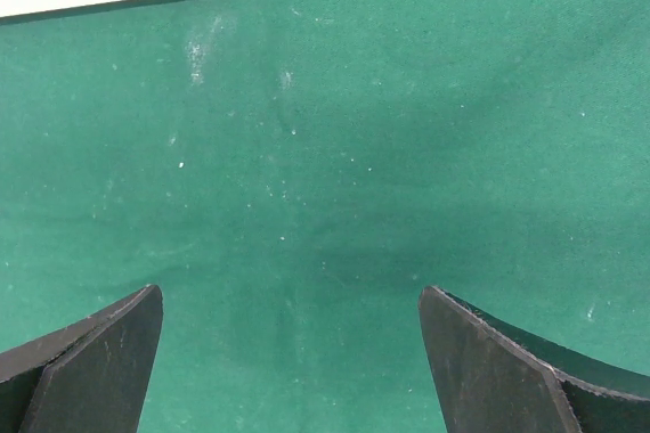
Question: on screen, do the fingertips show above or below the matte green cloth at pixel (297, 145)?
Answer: below

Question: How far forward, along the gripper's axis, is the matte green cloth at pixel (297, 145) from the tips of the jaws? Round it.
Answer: 8 centimeters

